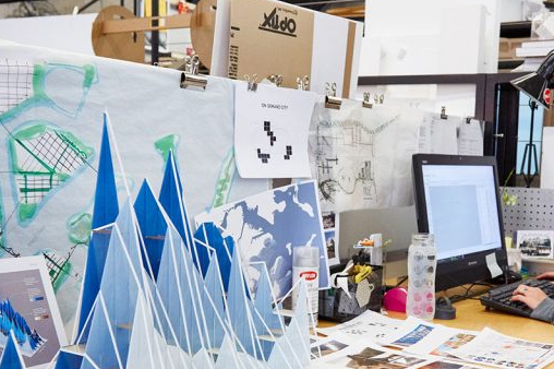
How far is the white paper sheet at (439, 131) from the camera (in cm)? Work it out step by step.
Edges: (417, 133), (458, 133)
Physical span ≈ 12.2 cm
Apparent span = 458 − 417 = 41 px
Focal length ≈ 720 px
Distance = focal length × physical span / apparent span = 720 × 12.2 / 41 = 214.2 cm
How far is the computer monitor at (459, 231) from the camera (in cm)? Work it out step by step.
Edges: (452, 155), (465, 285)
Physical span ≈ 34.7 cm
Apparent span = √((465 − 452)² + (285 − 155)²) = 131 px
Distance = focal length × physical span / apparent span = 720 × 34.7 / 131 = 190.7 cm
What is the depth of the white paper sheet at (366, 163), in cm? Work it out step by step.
Edges: (309, 147), (417, 147)
Physical span ≈ 27.6 cm
Apparent span = 417 − 309 = 108 px
Distance = focal length × physical span / apparent span = 720 × 27.6 / 108 = 184.0 cm
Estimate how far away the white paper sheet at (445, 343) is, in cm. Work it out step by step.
Edges: (414, 351), (476, 333)
Physical span ≈ 13.0 cm
Apparent span = √((476 − 414)² + (351 − 333)²) = 65 px
Distance = focal length × physical span / apparent span = 720 × 13.0 / 65 = 144.0 cm
